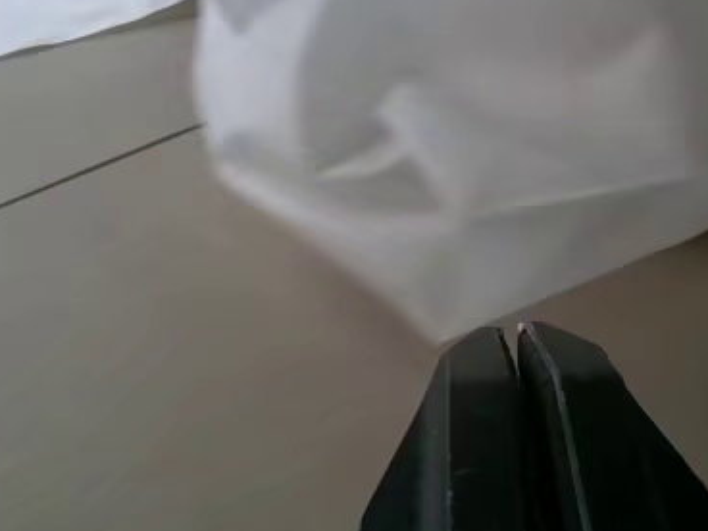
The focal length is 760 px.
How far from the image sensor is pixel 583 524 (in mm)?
58

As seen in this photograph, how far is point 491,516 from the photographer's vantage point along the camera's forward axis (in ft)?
0.194

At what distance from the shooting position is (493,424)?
0.226 ft

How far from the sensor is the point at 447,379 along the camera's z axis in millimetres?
77

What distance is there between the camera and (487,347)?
8.1 cm
